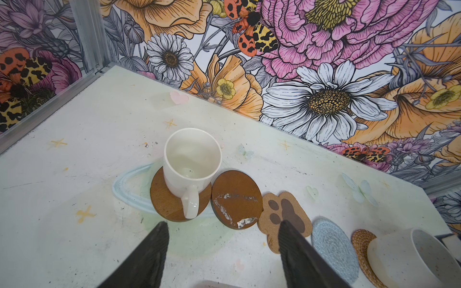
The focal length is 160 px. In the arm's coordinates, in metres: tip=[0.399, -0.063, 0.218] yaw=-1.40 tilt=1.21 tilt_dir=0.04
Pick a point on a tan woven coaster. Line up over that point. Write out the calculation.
Tan woven coaster: pixel (360, 246)
Where the gripper would land: (177, 269)
Error right in the image ≈ 0.387 m
Error up in the image ≈ 0.044 m
Image right, in the arm's axes = (cos(yaw), sin(yaw)) = (cos(-1.40), sin(-1.40)) = (0.170, -0.985)
Image up, in the arm's axes = (-sin(yaw), cos(yaw)) = (0.985, 0.170)
Move = error right · image right + error up · image up = 0.387 · (0.170, -0.985) + 0.044 · (0.985, 0.170) = (0.109, -0.374) m
Target = tip + move = (0.399, -0.063) + (0.109, -0.374) = (0.508, -0.437) m
Length of the move = √(0.109² + (-0.374)²) = 0.390 m
Lined up already (within 0.02 m)? 0.390 ≥ 0.02, so no
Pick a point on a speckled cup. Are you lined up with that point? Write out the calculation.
Speckled cup: pixel (411, 257)
Where the gripper would land: (177, 269)
Error right in the image ≈ 0.373 m
Error up in the image ≈ 0.016 m
Image right, in the arm's axes = (cos(yaw), sin(yaw)) = (cos(-1.40), sin(-1.40)) = (0.170, -0.985)
Image up, in the arm's axes = (-sin(yaw), cos(yaw)) = (0.985, 0.170)
Move = error right · image right + error up · image up = 0.373 · (0.170, -0.985) + 0.016 · (0.985, 0.170) = (0.079, -0.365) m
Target = tip + move = (0.399, -0.063) + (0.079, -0.365) = (0.478, -0.428) m
Length of the move = √(0.079² + (-0.365)²) = 0.373 m
Lined up (within 0.02 m)? 0.373 ≥ 0.02, so no
